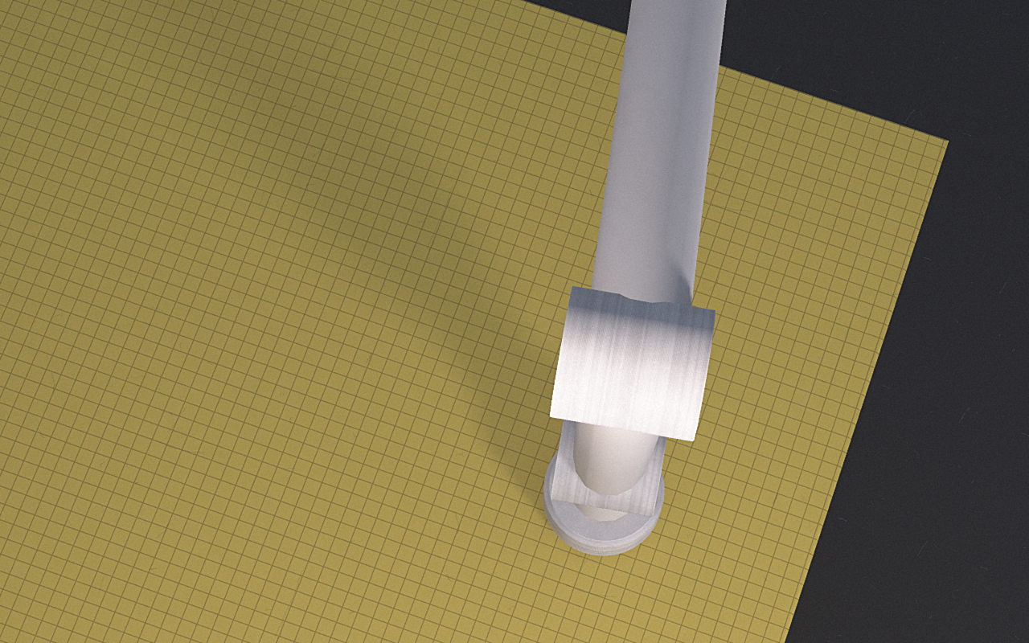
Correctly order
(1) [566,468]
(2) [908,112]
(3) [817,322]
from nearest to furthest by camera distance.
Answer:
(1) [566,468] < (3) [817,322] < (2) [908,112]

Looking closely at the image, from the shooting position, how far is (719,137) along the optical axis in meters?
2.163

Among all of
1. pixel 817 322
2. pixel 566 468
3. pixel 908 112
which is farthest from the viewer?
pixel 908 112

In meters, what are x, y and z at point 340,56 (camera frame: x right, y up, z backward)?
(-0.141, 0.214, -2.179)

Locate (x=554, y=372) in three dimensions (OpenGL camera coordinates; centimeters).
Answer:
(3.1, -4.0, -209.6)

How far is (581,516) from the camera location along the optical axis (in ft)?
6.637

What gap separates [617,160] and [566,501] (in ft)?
1.781

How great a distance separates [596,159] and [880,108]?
2.732ft

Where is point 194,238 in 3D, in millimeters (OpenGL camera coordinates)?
(-253, 66, -2126)

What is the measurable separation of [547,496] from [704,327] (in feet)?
2.200

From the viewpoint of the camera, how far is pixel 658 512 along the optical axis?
202.9 cm

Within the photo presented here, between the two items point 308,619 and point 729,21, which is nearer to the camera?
point 308,619

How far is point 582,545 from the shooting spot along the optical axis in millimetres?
2027

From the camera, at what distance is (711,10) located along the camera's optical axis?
1.515 metres

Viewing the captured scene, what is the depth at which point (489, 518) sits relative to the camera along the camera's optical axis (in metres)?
2.057

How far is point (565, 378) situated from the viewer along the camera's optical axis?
136.9cm

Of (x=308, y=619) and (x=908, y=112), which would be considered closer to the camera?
(x=308, y=619)

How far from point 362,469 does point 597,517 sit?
0.623 feet

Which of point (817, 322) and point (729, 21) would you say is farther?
point (729, 21)

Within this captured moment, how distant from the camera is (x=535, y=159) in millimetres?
2154

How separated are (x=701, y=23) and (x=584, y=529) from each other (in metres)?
0.610

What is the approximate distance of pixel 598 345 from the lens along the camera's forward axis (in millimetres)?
1367

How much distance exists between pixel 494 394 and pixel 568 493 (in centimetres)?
16.9
